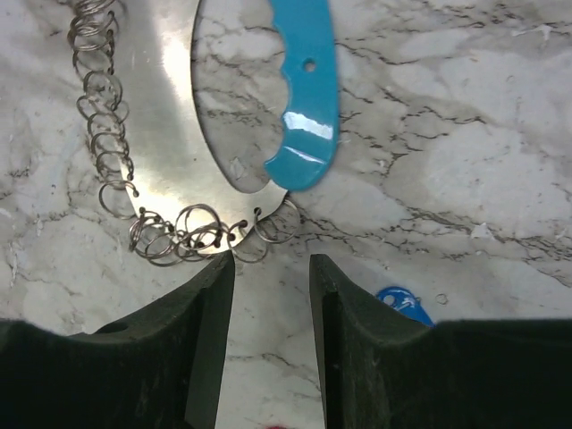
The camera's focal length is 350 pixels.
> farther from camera: the spot at 338,310 than the spot at 135,50? Reply YES or NO.
NO
> What is the depth value of the spot at 226,278? No need to be exact. Answer in a sentence.
It's 126 millimetres away.
> What depth would a depth sensor at the camera report for the spot at 267,215? No need to be exact. Answer in a sentence.
The depth is 183 millimetres.
> What's the depth of the spot at 467,67 in this frame? No need to be exact. Tell me briefly.
Looks like 159 millimetres.
> Kindly provide the distance between the spot at 267,215 and the spot at 135,50. No need to be exact. Tell me briefly.
Roughly 114 millimetres in a straight line.
> is the spot at 310,241 further away than 100 millimetres from cam
Reply YES or NO.
YES
